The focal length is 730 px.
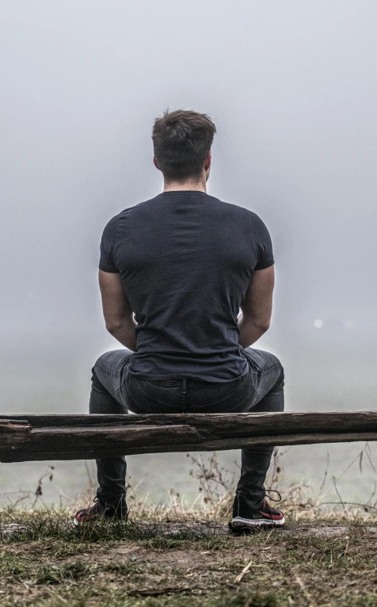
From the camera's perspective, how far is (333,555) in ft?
9.72

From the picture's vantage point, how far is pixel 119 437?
3.26 metres

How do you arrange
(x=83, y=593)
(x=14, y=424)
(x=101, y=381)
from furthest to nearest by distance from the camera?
(x=101, y=381), (x=14, y=424), (x=83, y=593)

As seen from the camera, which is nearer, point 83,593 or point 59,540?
point 83,593

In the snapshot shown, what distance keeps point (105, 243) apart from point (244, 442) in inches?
45.4

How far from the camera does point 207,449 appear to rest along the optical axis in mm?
3376

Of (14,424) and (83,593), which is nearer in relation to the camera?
(83,593)

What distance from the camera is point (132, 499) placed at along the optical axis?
18.1 ft

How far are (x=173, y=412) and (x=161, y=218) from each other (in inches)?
36.1

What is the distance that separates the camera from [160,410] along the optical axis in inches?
137

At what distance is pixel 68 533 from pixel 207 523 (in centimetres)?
116

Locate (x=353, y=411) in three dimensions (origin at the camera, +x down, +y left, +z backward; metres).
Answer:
(0.51, -0.78, -3.45)

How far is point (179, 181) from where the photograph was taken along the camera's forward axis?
3548 millimetres

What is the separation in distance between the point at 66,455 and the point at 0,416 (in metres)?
0.35

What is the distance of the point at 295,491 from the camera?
18.6ft

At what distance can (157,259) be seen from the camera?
3407mm

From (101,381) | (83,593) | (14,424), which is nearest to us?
(83,593)

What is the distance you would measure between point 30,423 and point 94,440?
1.04 feet

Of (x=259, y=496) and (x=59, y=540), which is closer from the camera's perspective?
(x=59, y=540)

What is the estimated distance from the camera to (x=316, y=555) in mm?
2983

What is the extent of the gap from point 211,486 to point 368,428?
96.5 inches

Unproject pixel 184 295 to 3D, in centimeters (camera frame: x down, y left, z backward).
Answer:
(-4, 2, -338)

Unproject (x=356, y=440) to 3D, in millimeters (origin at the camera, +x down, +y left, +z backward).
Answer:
(654, -797, -3493)
